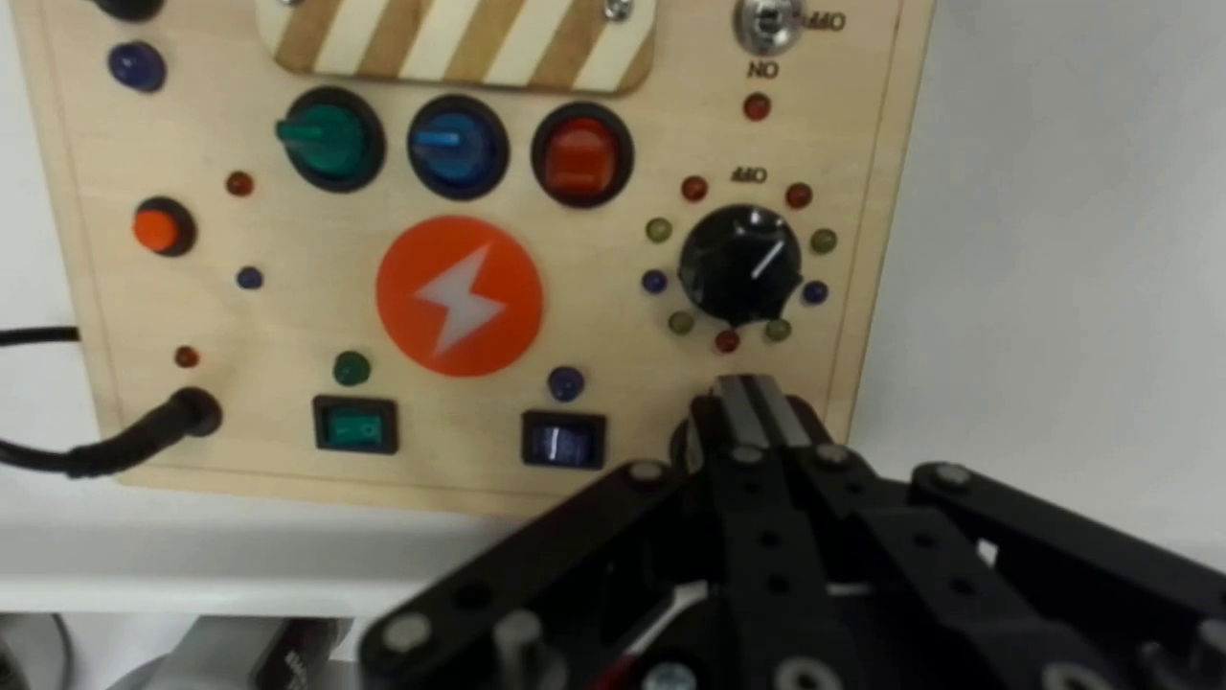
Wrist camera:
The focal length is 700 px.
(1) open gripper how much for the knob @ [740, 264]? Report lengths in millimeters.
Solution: approx. 26 mm
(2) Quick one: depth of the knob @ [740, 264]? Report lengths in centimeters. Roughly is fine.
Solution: approx. 15 cm
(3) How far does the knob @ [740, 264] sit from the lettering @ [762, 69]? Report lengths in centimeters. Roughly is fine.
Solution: approx. 4 cm
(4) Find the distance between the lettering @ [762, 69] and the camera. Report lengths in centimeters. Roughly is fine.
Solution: approx. 14 cm
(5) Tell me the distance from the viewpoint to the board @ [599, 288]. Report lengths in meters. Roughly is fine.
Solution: approx. 0.16 m
